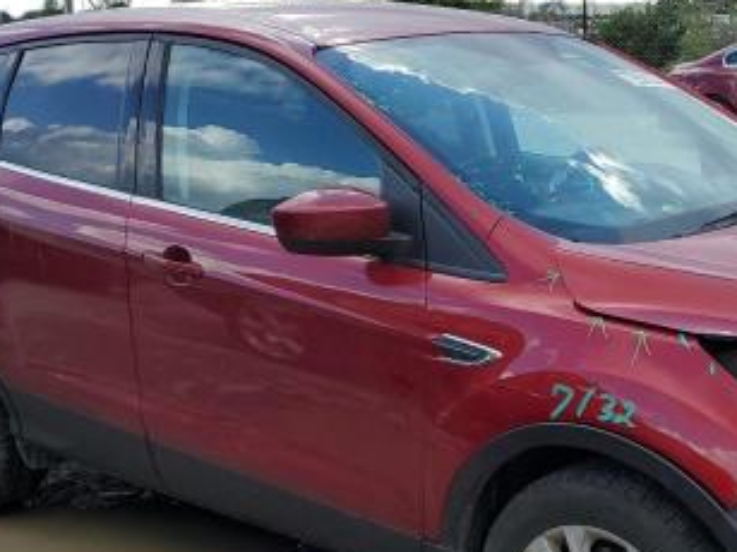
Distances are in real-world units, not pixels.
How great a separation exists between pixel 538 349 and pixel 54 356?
6.73ft

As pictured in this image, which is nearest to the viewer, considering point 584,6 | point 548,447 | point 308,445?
point 548,447

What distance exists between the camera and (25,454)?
4.85 meters

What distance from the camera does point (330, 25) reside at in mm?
3975

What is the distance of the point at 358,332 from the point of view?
3394mm

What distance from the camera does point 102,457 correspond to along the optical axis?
14.5 ft

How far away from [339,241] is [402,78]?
0.67 metres

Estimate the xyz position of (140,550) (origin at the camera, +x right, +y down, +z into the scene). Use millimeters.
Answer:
(-823, 997, 4706)

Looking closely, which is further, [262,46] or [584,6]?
[584,6]

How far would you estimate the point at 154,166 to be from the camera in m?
4.08

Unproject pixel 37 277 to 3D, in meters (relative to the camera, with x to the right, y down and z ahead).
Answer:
(-1.09, 0.01, 4.43)

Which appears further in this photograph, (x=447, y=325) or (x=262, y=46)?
(x=262, y=46)

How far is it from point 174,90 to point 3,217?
0.87 m

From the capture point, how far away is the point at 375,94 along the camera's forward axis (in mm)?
3580

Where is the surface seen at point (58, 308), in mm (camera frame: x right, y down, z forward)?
(-1007, 112, 4362)

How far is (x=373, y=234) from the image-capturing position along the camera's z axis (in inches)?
127

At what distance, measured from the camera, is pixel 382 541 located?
11.5 ft

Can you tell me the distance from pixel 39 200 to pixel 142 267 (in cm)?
64

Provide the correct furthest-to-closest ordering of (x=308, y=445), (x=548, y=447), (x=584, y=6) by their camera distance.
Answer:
(x=584, y=6), (x=308, y=445), (x=548, y=447)

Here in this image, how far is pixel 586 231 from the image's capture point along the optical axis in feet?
10.6

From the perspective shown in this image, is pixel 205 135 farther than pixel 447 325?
Yes

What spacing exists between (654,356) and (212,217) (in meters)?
1.53

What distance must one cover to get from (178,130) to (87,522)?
177cm
